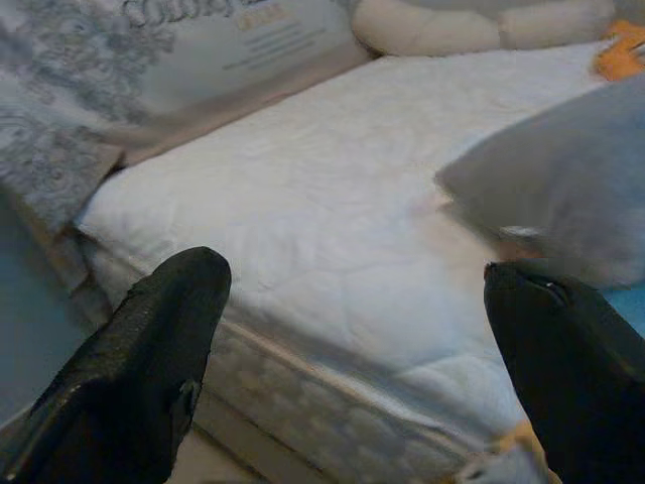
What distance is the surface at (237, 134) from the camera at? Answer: About 976 mm
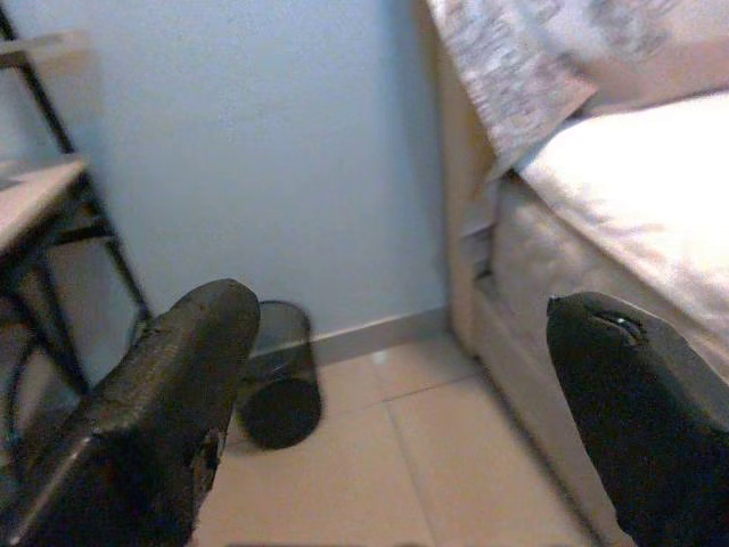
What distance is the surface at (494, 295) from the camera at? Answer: About 1015 mm
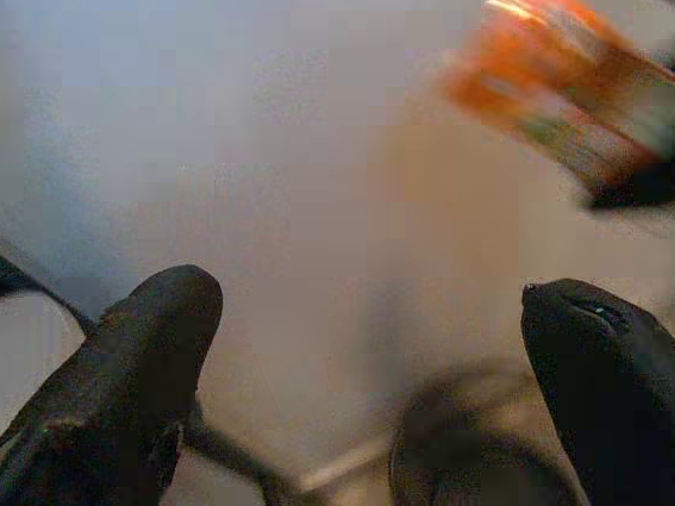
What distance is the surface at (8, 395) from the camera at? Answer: About 199 mm
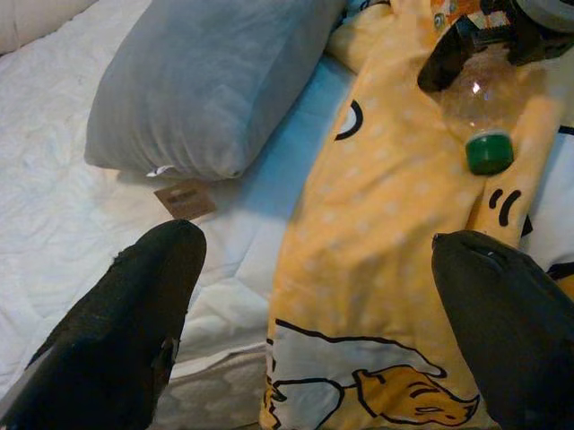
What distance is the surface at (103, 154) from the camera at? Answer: About 391 mm
